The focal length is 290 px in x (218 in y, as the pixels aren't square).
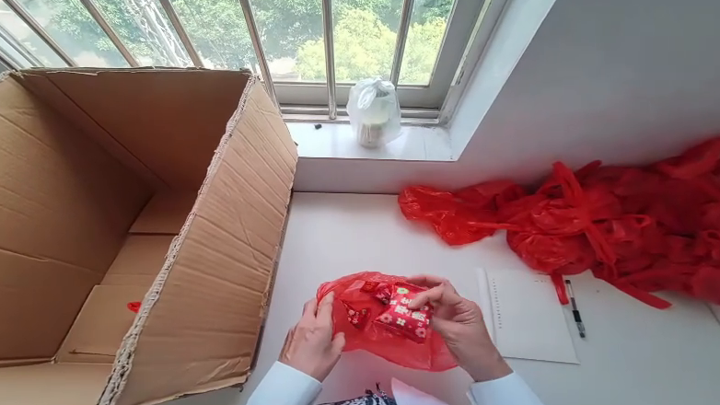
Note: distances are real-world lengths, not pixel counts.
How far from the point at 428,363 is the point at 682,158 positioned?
2.353 ft

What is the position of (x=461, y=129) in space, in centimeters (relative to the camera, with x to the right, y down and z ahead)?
(22.0, -20.9, 66.1)

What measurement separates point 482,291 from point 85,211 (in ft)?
2.687

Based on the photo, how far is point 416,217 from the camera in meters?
0.682

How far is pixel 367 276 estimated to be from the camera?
459 mm

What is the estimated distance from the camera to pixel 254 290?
353mm

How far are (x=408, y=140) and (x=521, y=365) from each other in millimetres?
635

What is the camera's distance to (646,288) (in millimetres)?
639

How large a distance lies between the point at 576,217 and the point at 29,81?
981mm

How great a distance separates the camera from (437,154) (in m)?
0.666

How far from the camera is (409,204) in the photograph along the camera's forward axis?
2.201 ft

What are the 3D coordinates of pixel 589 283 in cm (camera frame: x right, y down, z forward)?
(51.8, 24.2, 65.8)

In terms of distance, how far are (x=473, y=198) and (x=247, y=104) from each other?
0.575 meters

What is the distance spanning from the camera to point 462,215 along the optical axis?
72.3cm

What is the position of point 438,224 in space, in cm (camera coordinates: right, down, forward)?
(18.0, 6.8, 67.3)

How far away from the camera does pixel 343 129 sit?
73.8 centimetres

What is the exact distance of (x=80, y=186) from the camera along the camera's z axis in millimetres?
515

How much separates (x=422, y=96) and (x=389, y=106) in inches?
9.32
